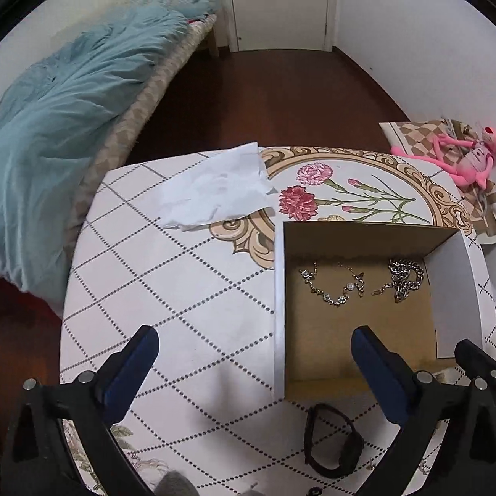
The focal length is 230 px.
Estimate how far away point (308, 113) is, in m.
1.01
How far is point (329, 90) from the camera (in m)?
1.12
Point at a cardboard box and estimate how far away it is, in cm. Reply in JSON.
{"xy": [422, 327], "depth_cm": 19.0}
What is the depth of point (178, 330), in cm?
21.0
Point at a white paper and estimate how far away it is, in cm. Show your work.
Position in the image: (229, 185)
Opposite edges: (157, 214), (266, 171)
Size in the image = sqrt((266 - 157)**2 + (214 - 171)**2) = 117 px
Physical size ~ 13.8 cm
Depth = focal length * physical size / size in the image = 230 * 13.8 / 117 = 27.1 cm
